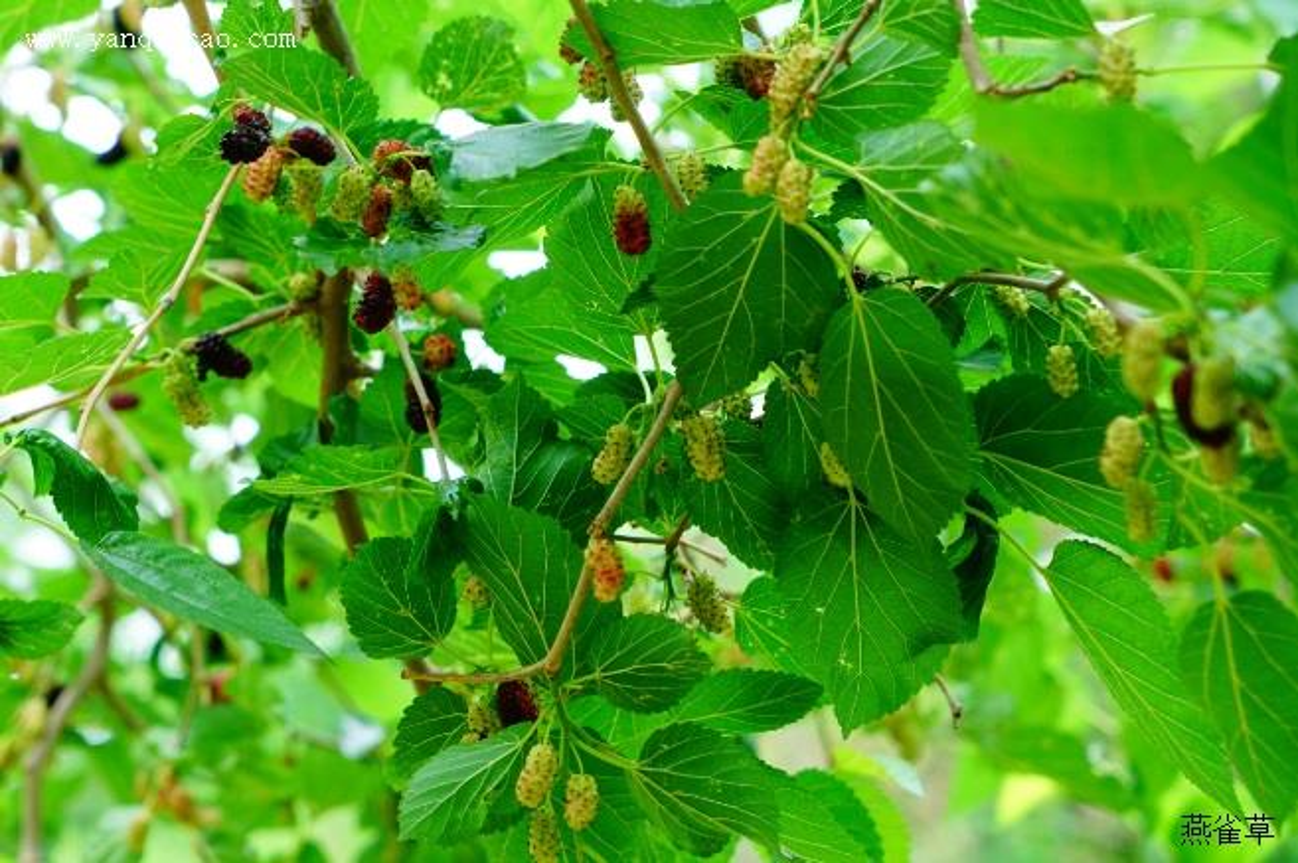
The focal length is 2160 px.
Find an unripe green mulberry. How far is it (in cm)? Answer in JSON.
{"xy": [1142, 360], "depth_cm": 54.9}
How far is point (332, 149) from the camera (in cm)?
77.3
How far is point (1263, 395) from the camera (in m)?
0.536
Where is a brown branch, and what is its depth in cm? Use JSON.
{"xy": [587, 571], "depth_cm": 68.1}
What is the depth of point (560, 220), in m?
0.767
